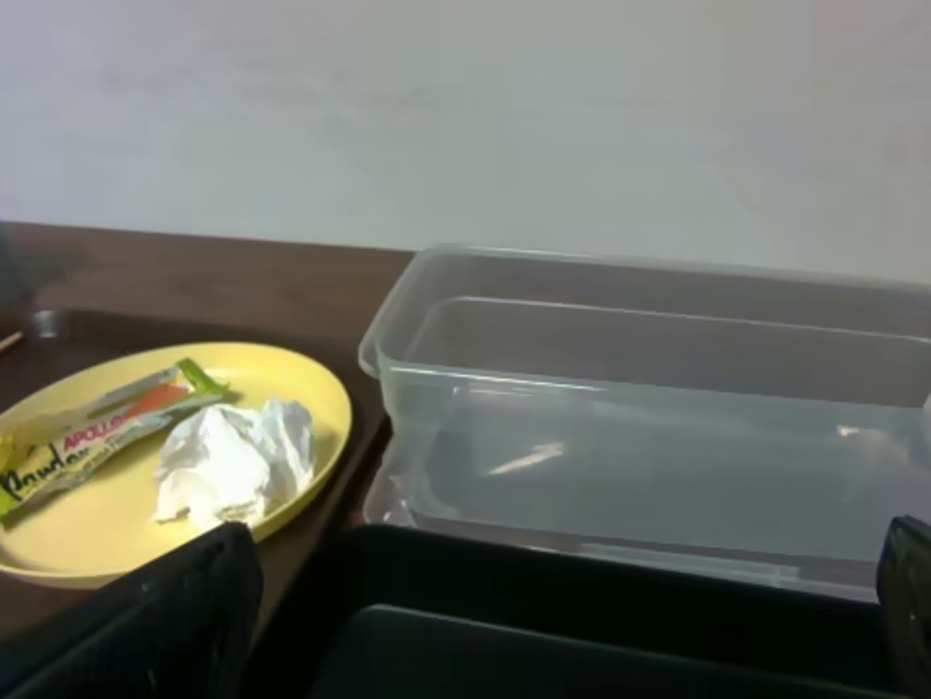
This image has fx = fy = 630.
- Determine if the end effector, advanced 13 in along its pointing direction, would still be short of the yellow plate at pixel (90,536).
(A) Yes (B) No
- (B) No
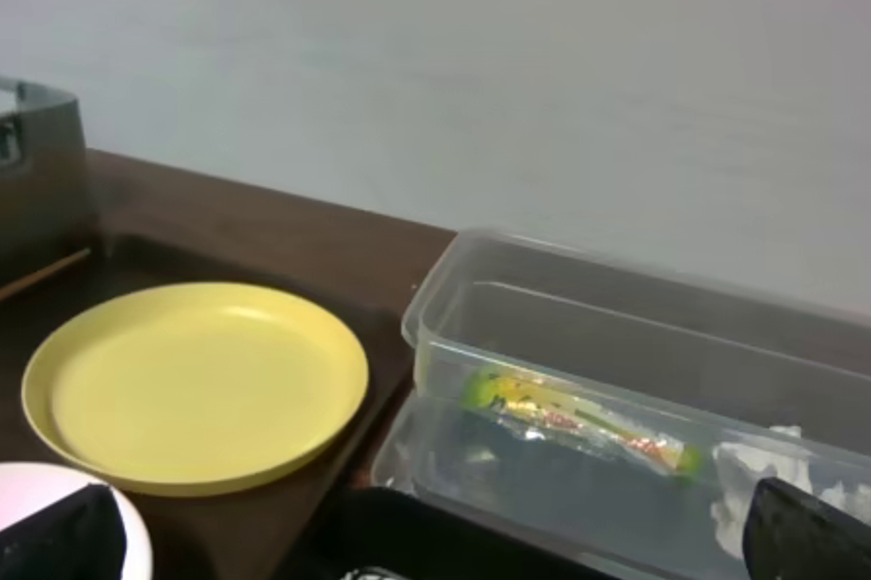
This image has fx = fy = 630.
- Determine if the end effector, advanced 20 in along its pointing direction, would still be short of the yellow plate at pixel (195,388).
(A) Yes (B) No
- (B) No
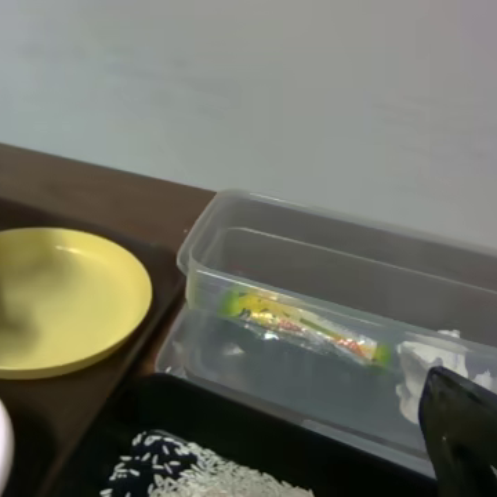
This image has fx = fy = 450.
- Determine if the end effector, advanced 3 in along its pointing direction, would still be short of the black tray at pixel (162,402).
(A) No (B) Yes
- (B) Yes
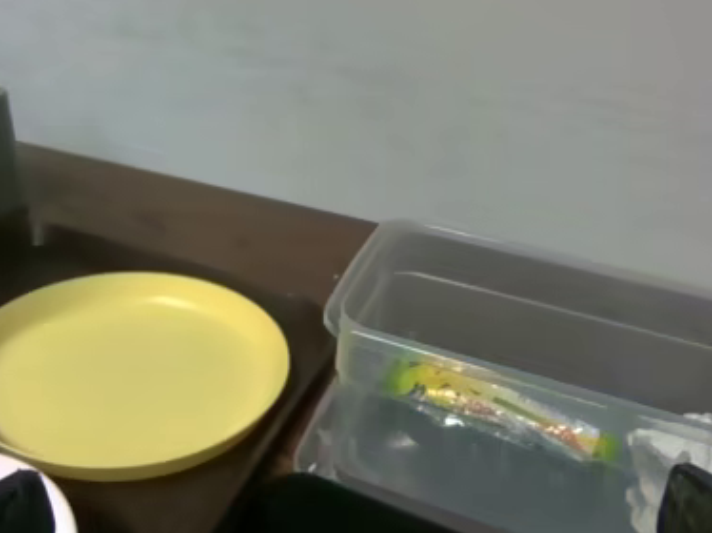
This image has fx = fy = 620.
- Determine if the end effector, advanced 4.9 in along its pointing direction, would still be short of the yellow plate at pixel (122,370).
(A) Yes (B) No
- (A) Yes
